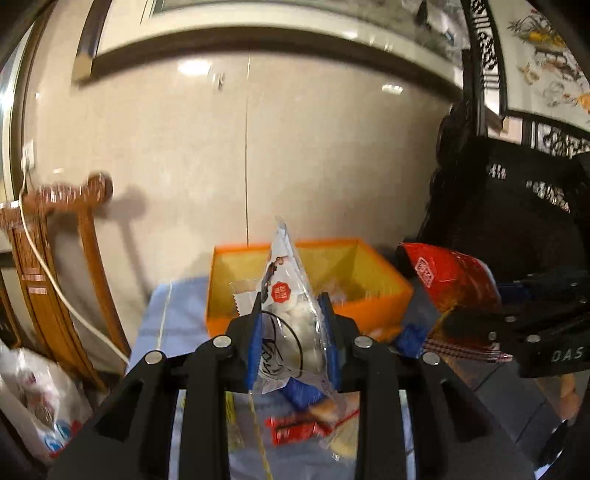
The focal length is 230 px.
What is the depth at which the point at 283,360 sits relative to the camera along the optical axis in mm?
110

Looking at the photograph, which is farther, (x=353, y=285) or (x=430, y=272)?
(x=353, y=285)

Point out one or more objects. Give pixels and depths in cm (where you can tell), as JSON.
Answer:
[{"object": "blue-clothed worktop", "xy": [173, 317], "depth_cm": 40.8}, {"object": "red bag", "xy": [449, 280], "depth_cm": 11.8}, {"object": "red wrapper", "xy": [298, 430], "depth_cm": 20.2}, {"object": "orange box", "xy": [372, 295]}]

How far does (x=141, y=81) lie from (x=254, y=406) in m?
0.632

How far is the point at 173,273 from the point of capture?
51.2 centimetres

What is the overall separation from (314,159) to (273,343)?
1.425ft

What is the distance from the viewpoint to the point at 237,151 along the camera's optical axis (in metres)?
0.429

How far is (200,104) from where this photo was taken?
1.206ft

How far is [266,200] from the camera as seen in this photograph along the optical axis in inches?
19.25

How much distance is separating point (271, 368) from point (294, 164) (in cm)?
42.7

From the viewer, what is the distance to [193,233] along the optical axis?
48.3 cm

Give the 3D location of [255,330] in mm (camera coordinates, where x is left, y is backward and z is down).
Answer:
(15, -87, 36)

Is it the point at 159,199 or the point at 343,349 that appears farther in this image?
the point at 159,199

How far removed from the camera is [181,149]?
0.400m

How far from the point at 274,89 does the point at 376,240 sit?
459 mm

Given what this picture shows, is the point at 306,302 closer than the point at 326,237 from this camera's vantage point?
Yes

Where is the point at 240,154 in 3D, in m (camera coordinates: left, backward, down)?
(0.105, -0.433, -0.181)

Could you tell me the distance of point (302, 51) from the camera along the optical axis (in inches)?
13.93
